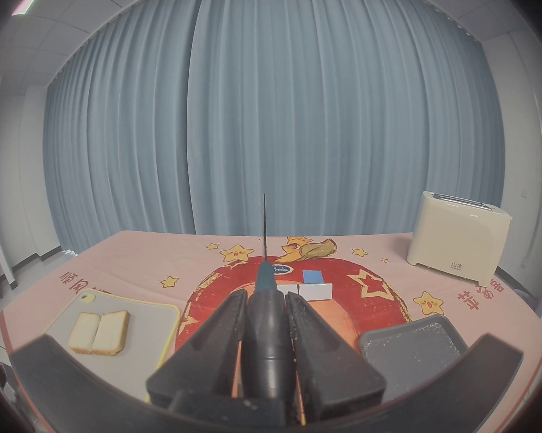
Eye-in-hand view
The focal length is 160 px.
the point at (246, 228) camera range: 1035 mm
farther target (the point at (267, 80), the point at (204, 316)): The point at (267, 80)
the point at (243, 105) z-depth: 794 mm
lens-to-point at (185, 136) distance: 832 mm
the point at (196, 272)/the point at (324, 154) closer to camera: The point at (196, 272)
